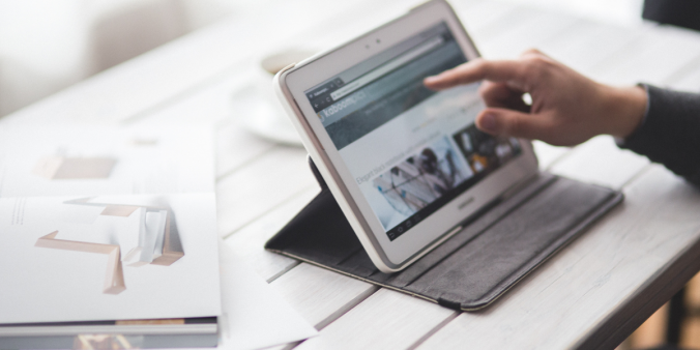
Question: What size is the tablet case stand located at <464, 252> along its longest edge? Use a full sentence.
Answer: The real-world length of the tablet case stand located at <464, 252> comes to approximately 270 mm.

Question: What's the camera's distance to the tablet case stand located at <464, 252>? Use a full sentence.
Answer: The photo places the tablet case stand located at <464, 252> at a depth of 655 mm.

